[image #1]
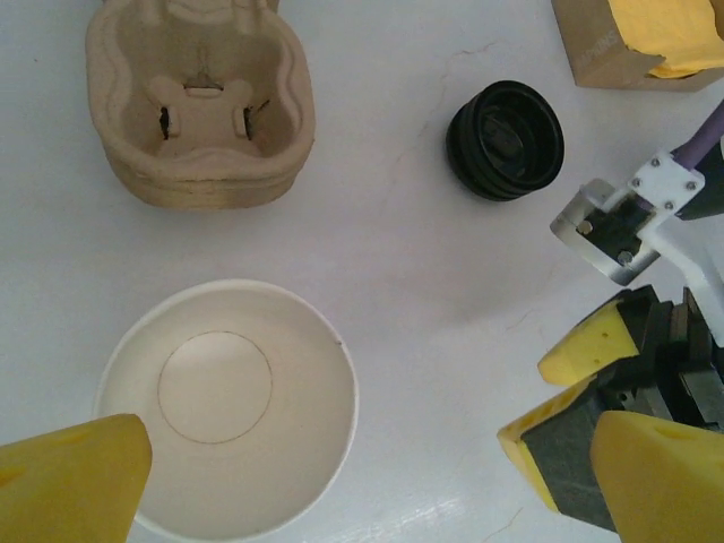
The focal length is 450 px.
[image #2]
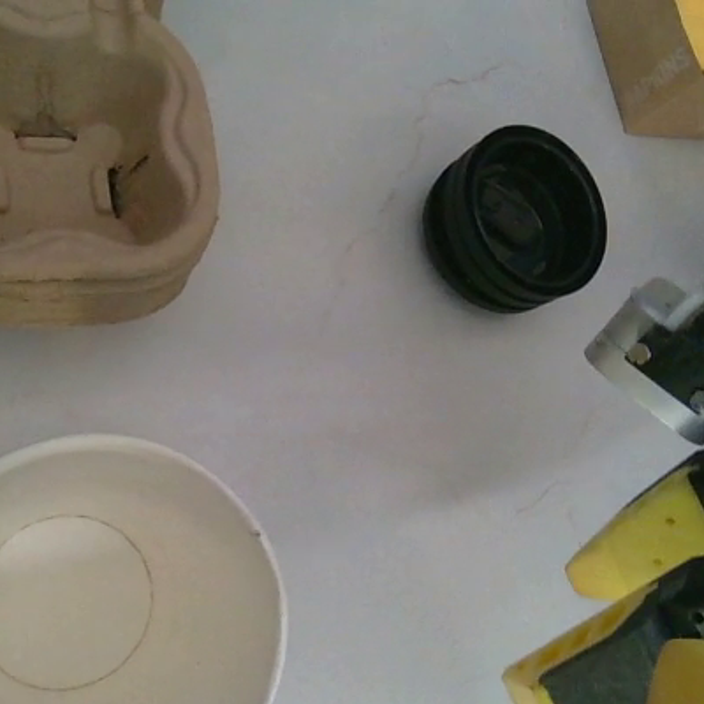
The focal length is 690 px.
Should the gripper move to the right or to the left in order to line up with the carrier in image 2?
Left
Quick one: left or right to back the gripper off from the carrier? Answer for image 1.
Right
